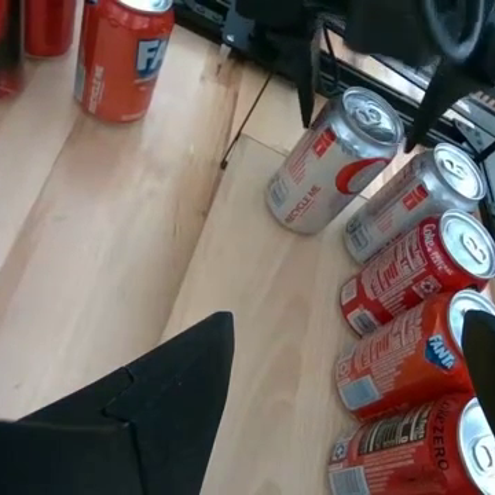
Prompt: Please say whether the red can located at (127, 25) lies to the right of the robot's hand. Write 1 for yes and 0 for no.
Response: 0

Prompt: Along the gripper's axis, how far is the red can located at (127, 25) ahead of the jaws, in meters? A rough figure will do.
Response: 0.27 m or so.

